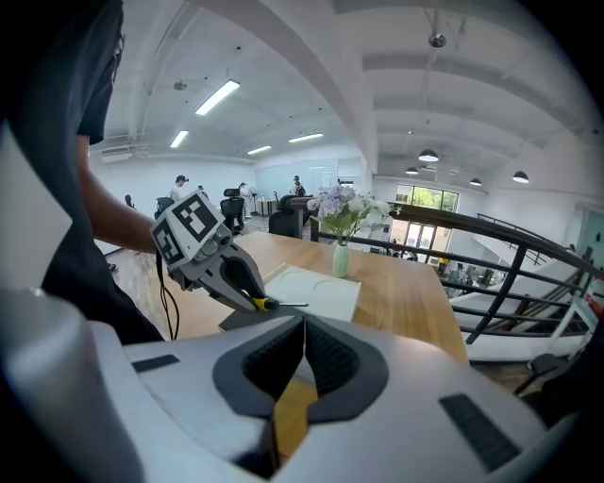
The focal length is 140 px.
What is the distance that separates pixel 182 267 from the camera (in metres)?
0.148

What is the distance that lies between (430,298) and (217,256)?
0.604 metres

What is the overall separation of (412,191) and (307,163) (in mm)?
4094

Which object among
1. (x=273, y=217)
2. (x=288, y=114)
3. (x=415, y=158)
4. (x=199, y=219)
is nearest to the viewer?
(x=199, y=219)

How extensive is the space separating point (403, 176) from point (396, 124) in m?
2.111

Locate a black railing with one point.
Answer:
(514, 273)

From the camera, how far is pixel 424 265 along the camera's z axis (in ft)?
1.889

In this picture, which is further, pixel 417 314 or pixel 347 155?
pixel 347 155

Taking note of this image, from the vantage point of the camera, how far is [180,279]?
0.534 feet

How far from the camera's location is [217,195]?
457.3 cm

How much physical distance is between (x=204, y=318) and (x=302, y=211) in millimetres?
862

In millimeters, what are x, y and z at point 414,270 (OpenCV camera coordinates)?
(494, 115, 542)

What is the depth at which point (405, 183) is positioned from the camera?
451.1 centimetres

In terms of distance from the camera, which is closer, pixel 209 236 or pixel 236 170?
pixel 209 236

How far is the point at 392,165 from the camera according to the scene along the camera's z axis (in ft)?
14.878

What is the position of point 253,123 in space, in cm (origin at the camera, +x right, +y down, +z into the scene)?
(-152.8, -362.2, 334.1)

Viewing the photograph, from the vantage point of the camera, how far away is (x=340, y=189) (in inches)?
15.48

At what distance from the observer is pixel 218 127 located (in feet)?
10.413
